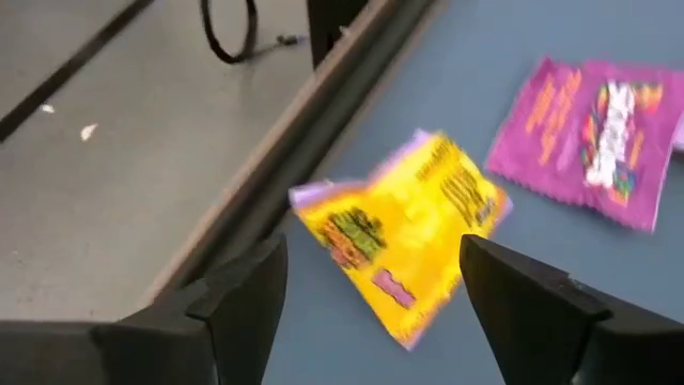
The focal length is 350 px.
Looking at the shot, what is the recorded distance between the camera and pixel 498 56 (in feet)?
0.629

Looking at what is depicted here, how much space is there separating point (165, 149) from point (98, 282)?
39.1cm

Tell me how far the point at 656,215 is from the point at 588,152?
43 mm

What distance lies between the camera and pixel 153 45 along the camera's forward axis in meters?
1.149

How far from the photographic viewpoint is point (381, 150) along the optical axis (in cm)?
17.2

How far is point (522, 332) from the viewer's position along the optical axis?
0.077m

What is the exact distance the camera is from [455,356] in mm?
140

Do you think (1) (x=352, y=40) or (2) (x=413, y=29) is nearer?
(1) (x=352, y=40)

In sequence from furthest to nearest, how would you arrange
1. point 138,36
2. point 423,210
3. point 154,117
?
point 138,36, point 154,117, point 423,210

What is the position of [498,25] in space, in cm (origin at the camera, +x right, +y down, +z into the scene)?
(8.9, -9.9, 19.9)

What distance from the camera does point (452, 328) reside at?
14.4cm

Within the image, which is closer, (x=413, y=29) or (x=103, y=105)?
(x=413, y=29)

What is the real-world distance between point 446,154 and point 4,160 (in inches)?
53.77

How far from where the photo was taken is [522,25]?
199 millimetres

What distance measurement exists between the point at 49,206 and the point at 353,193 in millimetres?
1163

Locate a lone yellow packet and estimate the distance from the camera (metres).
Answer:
[405,227], 0.134 metres

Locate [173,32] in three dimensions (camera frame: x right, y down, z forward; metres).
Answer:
(-0.575, -0.549, 1.154)

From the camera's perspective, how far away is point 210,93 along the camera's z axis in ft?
3.361
